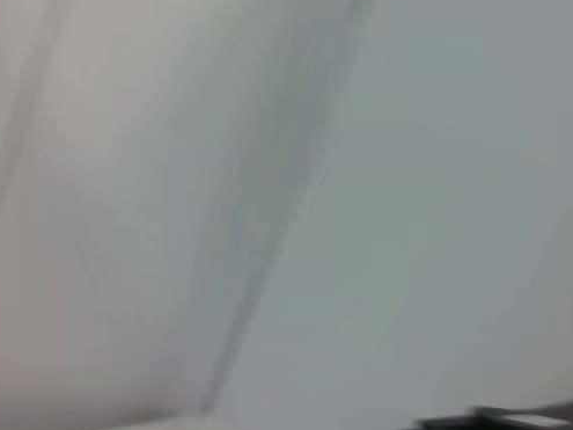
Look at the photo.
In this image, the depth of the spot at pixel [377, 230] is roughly 88 cm.
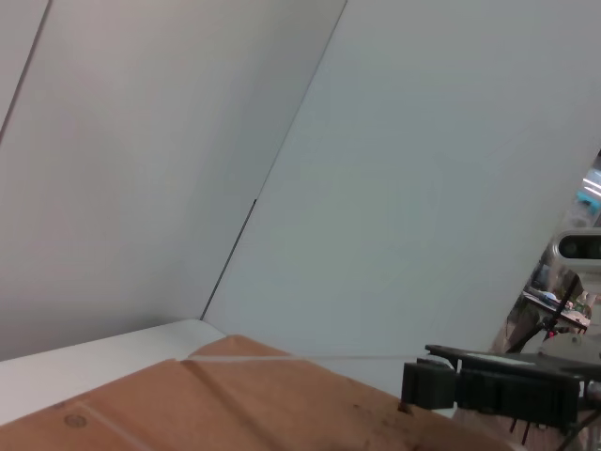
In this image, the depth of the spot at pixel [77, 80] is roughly 57 cm.
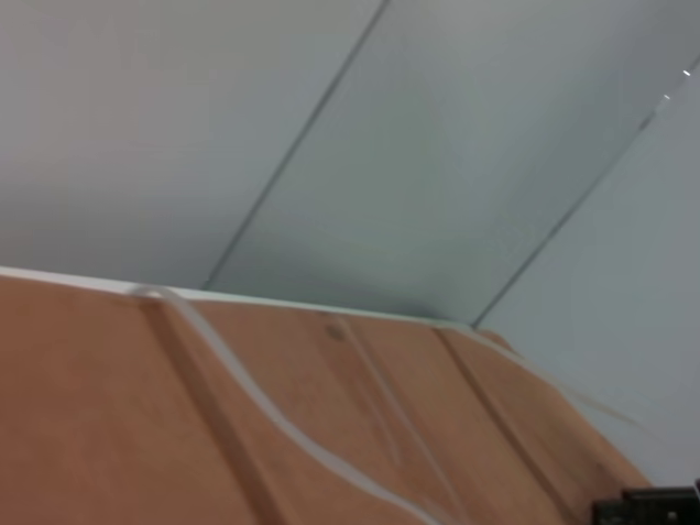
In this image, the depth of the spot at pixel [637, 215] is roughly 83 cm.
